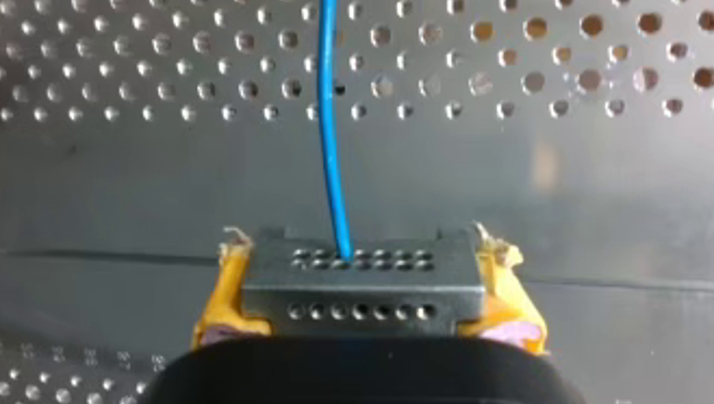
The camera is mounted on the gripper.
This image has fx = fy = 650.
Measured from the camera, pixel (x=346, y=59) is 270 mm away.
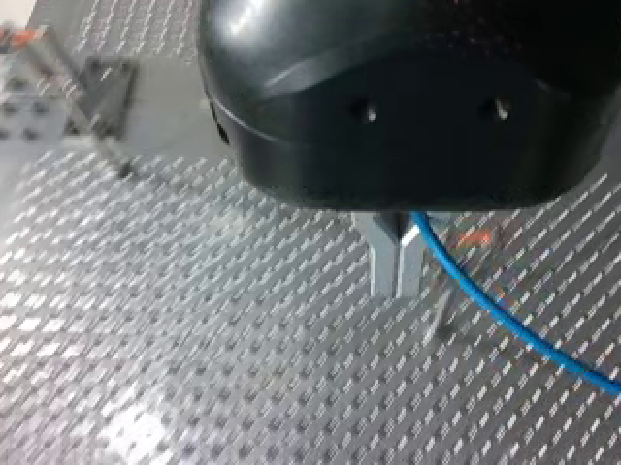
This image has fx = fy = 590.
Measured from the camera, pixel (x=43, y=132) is 568 mm away.
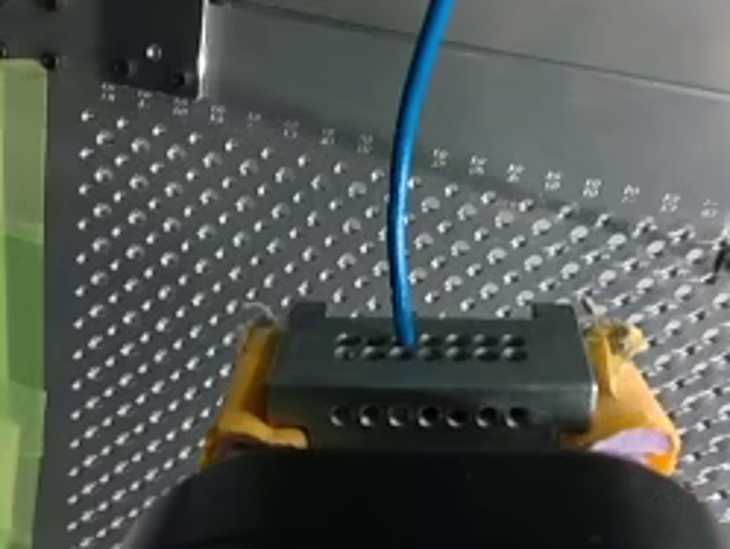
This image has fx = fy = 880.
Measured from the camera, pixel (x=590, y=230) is 452 mm away.
